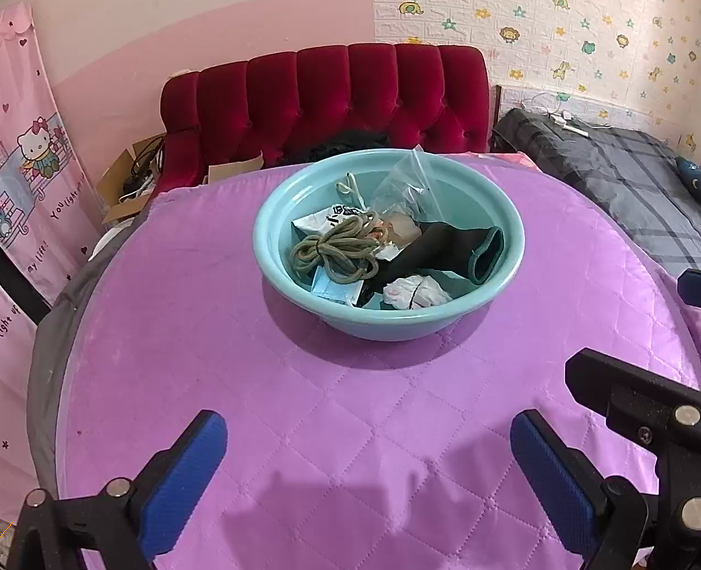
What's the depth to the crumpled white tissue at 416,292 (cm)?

About 33.1 centimeters from the camera.

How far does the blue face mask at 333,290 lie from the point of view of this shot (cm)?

33.4 centimeters, roughly.

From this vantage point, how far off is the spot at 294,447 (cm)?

Estimated at 27.8 centimeters.

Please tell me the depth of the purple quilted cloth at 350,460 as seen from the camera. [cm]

About 26.9 centimeters from the camera.

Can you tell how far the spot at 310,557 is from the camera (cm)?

The spot at 310,557 sits about 21.2 centimeters away.

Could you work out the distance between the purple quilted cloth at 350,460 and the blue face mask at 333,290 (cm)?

Close to 16.0 centimeters.

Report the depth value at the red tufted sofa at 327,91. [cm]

Estimated at 108.3 centimeters.

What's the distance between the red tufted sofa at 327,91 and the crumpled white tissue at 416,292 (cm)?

103.7 centimeters

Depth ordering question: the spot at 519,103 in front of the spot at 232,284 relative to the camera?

no

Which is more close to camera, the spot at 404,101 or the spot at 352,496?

The spot at 352,496, I think.

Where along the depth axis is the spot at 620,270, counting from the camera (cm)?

It's about 37.1 centimeters away.

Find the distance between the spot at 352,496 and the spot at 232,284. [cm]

Approximately 28.3 centimeters.

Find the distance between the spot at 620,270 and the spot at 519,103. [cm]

About 124.8 centimeters, straight-line.

